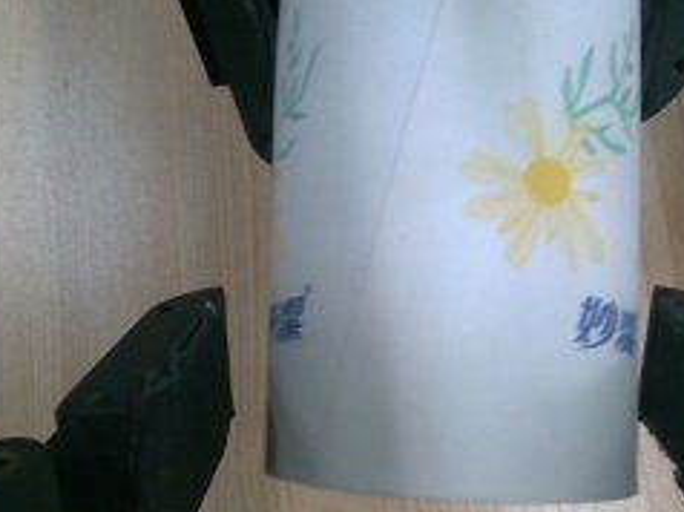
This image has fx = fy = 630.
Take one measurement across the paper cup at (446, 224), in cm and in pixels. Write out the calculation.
Real size ≈ 4.7 cm
Endpoints: (277, 224), (636, 224)
Size in pixels = 636 - 277 = 359 px
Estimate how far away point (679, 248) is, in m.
0.193
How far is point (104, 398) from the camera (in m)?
0.067
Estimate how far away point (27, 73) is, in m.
0.191
